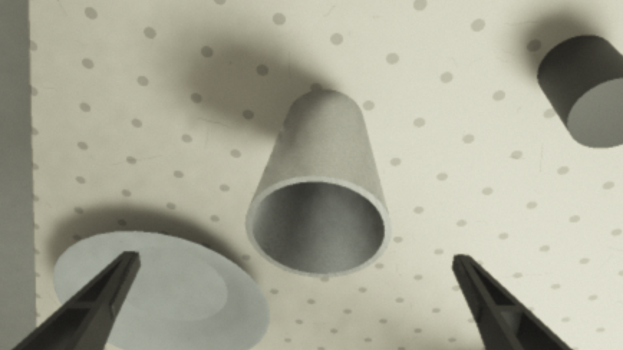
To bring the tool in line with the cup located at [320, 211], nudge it right.
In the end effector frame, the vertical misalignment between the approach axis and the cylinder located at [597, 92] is 2.5 centimeters up.
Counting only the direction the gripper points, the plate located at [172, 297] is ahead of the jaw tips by 19.2 centimeters.
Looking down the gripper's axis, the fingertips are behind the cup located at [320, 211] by 10.6 centimeters.
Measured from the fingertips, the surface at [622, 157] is 23.7 centimeters away.
